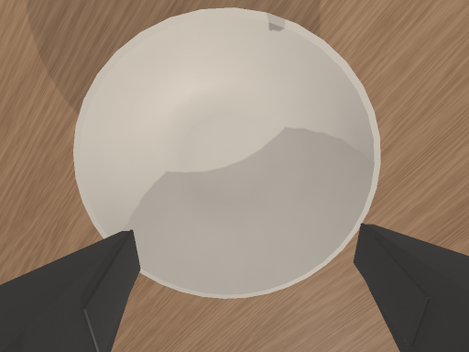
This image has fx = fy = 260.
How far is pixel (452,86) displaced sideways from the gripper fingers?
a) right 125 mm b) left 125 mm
a) right 125 mm
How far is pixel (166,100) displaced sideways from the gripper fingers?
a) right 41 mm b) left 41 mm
b) left 41 mm
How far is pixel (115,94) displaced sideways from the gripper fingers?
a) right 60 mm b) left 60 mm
b) left 60 mm
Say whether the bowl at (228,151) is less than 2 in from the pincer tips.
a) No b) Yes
a) No
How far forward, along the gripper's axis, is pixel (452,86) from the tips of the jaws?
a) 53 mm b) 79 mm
b) 79 mm
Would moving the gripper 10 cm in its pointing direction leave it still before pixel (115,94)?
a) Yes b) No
b) No
